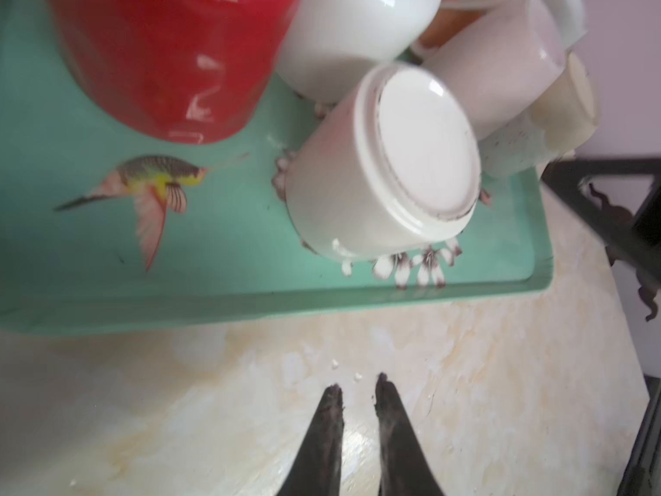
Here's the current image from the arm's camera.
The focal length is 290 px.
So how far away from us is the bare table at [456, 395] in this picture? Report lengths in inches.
9 in

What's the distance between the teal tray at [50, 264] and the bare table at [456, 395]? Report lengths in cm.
26 cm

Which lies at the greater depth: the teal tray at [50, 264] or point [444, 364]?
point [444, 364]

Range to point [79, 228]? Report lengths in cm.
13 cm

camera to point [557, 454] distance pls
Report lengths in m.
0.29 m

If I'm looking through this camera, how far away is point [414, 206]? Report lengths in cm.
12 cm

